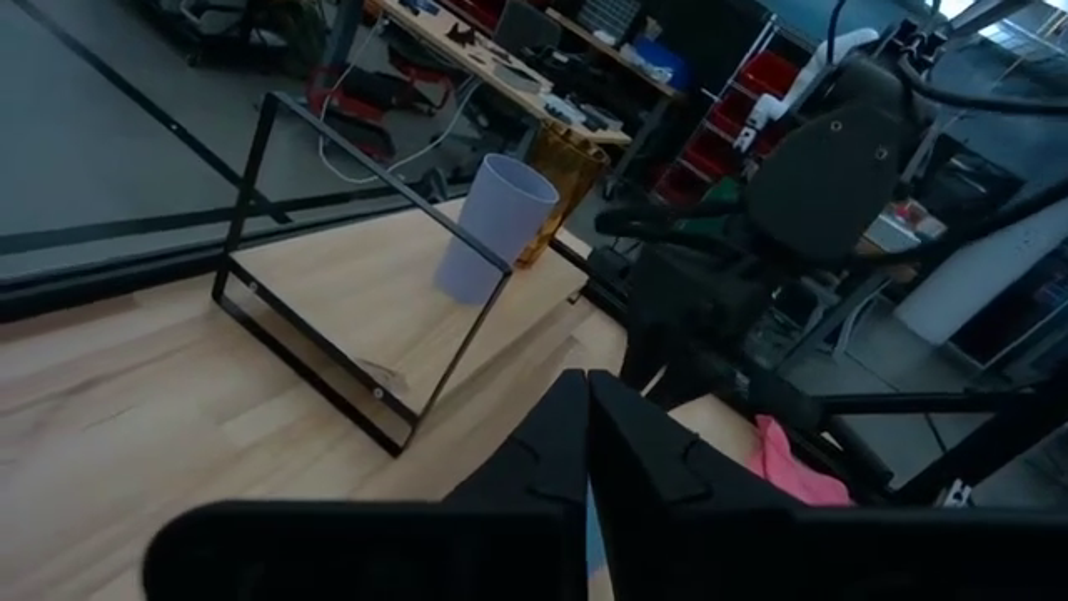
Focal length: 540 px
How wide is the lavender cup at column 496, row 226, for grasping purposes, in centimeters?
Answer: approx. 7cm
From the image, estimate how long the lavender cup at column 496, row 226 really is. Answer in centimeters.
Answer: approx. 14cm
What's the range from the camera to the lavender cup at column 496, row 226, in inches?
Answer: approx. 19in
